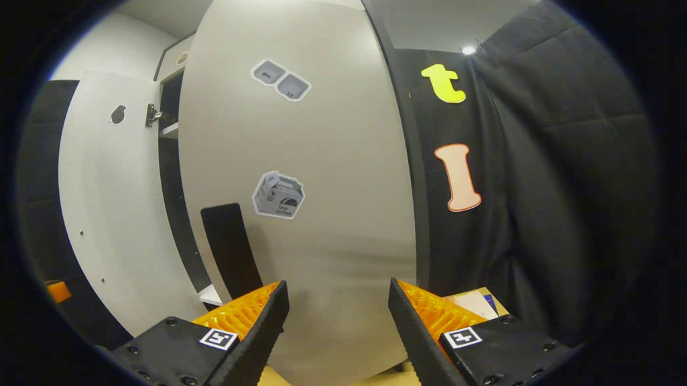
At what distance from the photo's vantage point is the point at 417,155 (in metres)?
0.26

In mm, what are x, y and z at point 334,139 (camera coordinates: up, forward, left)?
(74, 255, 11)

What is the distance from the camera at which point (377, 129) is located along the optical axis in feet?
0.83

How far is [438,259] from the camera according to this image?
0.80 metres

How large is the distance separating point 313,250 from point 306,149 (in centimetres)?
14.9

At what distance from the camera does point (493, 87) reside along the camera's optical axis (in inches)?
29.64

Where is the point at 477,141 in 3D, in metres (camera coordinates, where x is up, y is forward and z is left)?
(0.274, 0.841, -0.636)

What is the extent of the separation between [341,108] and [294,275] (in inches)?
10.37

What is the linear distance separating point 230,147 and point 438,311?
11.90 inches

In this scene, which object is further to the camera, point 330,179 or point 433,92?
point 433,92

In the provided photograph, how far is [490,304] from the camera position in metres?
0.50

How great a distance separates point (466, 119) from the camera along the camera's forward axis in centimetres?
85.1

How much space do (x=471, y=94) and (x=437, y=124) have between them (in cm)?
34.4

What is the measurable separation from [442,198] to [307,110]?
0.74m

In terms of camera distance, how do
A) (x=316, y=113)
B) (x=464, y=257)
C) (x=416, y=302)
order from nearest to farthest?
1. (x=416, y=302)
2. (x=316, y=113)
3. (x=464, y=257)

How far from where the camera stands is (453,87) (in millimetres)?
865

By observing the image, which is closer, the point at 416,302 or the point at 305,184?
the point at 416,302

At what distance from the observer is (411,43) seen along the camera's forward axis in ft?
2.91

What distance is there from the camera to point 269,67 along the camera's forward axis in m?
0.24

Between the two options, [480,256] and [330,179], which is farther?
[480,256]

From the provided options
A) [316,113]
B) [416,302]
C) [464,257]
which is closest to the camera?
[416,302]

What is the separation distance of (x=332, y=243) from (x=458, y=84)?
111.6 centimetres

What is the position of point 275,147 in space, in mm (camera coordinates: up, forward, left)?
(65, 256, 87)
